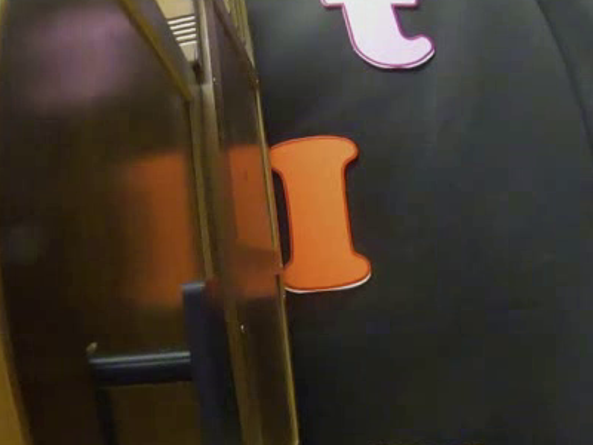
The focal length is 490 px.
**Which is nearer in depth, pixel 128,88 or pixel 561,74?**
Pixel 128,88

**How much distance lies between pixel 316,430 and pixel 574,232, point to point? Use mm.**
681 mm

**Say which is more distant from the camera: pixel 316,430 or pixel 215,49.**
Pixel 316,430

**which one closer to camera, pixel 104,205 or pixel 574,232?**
Pixel 104,205

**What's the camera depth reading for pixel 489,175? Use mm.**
883 mm

